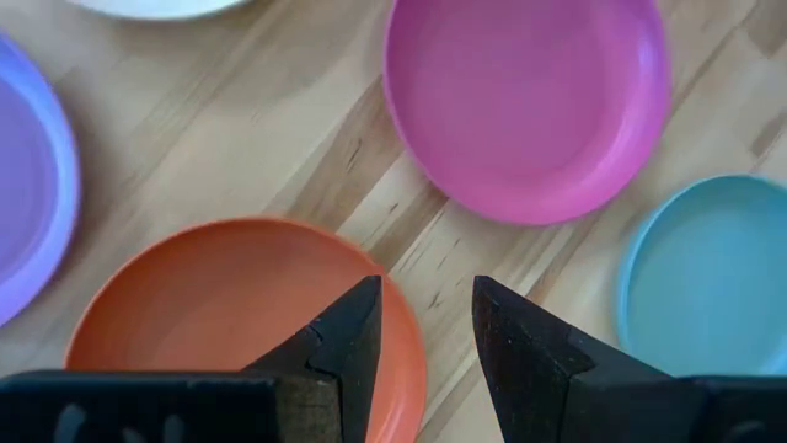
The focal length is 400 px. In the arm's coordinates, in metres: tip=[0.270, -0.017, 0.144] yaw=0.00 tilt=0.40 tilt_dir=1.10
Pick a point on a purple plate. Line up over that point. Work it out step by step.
Purple plate: pixel (39, 166)
Spot straight below the gripper: (368, 255)
Gap right in the image ≈ -0.188 m
Gap up in the image ≈ 0.053 m
Image right, in the arm's axes = (cos(yaw), sin(yaw)) = (cos(0.00), sin(0.00)) = (1.000, 0.000)
Image up, in the arm's axes = (-sin(yaw), cos(yaw)) = (0.000, 1.000)
Move = gap right × image right + gap up × image up = -0.188 × (1.000, 0.000) + 0.053 × (0.000, 1.000) = (-0.188, 0.053) m
Goal = tip + move = (0.270, -0.017) + (-0.188, 0.053) = (0.082, 0.036) m
Length of the move = √((-0.188)² + 0.053²) = 0.195 m
Lined up before moving (within 0.02 m)? 0.195 ≥ 0.02, so no
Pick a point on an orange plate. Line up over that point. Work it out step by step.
Orange plate: pixel (228, 287)
Spot straight below the gripper: (368, 255)
Gap right in the image ≈ -0.087 m
Gap up in the image ≈ -0.018 m
Image right, in the arm's axes = (cos(yaw), sin(yaw)) = (cos(0.00), sin(0.00)) = (1.000, 0.000)
Image up, in the arm's axes = (-sin(yaw), cos(yaw)) = (0.000, 1.000)
Move = gap right × image right + gap up × image up = -0.087 × (1.000, 0.000) + (-0.018) × (0.000, 1.000) = (-0.087, -0.018) m
Goal = tip + move = (0.270, -0.017) + (-0.087, -0.018) = (0.183, -0.035) m
Length of the move = √((-0.087)² + (-0.018)²) = 0.089 m
Lined up before moving (within 0.02 m)? 0.089 ≥ 0.02, so no
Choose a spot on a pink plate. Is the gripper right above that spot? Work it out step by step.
Pink plate: pixel (529, 79)
Spot straight below the gripper: (368, 255)
Gap right in the image ≈ 0.111 m
Gap up in the image ≈ 0.121 m
Image right, in the arm's axes = (cos(yaw), sin(yaw)) = (cos(0.00), sin(0.00)) = (1.000, 0.000)
Image up, in the arm's axes = (-sin(yaw), cos(yaw)) = (0.000, 1.000)
Move = gap right × image right + gap up × image up = 0.111 × (1.000, 0.000) + 0.121 × (0.000, 1.000) = (0.111, 0.121) m
Goal = tip + move = (0.270, -0.017) + (0.111, 0.121) = (0.381, 0.104) m
Length of the move = √(0.111² + 0.121²) = 0.164 m
Lined up (within 0.02 m)? 0.164 ≥ 0.02, so no
